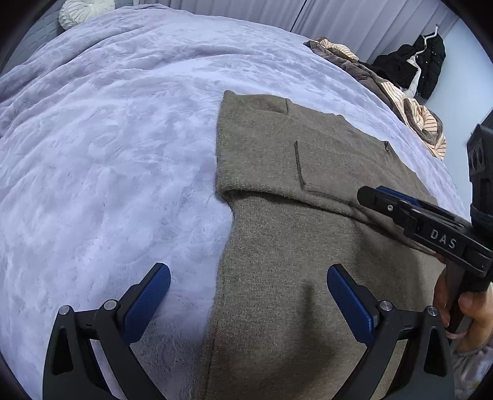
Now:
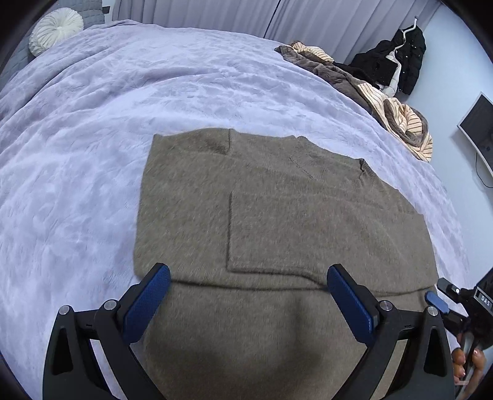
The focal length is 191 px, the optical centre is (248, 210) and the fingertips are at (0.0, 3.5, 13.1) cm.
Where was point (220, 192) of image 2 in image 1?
[286, 140]
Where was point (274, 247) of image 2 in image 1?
[334, 181]
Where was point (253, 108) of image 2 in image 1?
[298, 88]
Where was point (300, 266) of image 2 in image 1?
[354, 198]
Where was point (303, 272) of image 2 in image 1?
[356, 204]
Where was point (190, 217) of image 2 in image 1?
[266, 152]
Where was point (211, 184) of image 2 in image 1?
[278, 133]
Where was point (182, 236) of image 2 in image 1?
[261, 164]
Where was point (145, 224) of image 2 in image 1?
[228, 152]
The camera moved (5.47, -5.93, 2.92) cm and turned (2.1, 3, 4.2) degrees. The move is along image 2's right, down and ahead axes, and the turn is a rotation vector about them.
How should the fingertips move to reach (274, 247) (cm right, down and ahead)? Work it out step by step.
Same point in image 1: (334, 181)
Lens distortion: small
Without the rotation = (334, 181) rotated by (-2.1, -3, -4.2) degrees = (320, 183)
Shift in y = 183 − 247 = -64 px
Pixels from centre = 183 − 210 = -27 px
Depth = (focal length × move down − pixels from centre × move ahead) ÷ shift = (191 × (-5.93) − (-27) × 2.92) ÷ (-64) = (-1132.63 − (-78.84)) ÷ (-64) = -1053.79 ÷ (-64) = 16.5 cm
Right of the camera = (x − centre x) × depth ÷ focal length = (274 − 248) × 16.5 ÷ 191 = 2.2 cm
Down from the camera = (y − centre y) × depth ÷ focal length = (247 − 210) × 16.5 ÷ 191 = 3.2 cm
Offset = (right, down, depth) − fingertips = (2.2, 3.2, 16.5) − (0.0, 3.5, 13.1) = (2.2, -0.3, 3.4) cm
Between the fingers? no
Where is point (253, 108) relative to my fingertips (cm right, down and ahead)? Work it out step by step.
Same point in image 1: (298, 88)
Lens distortion: too large to triangulate
Estimated depth ≈ 28.7 cm
Right of the camera ≈ 0.9 cm
Down from the camera ≈ -17.1 cm
Offset = (right, down, depth) − fingertips = (0.9, -17.1, 28.7) − (0.0, 3.5, 13.1) = (0.9, -20.6, 15.6) cm
Between the fingers? no
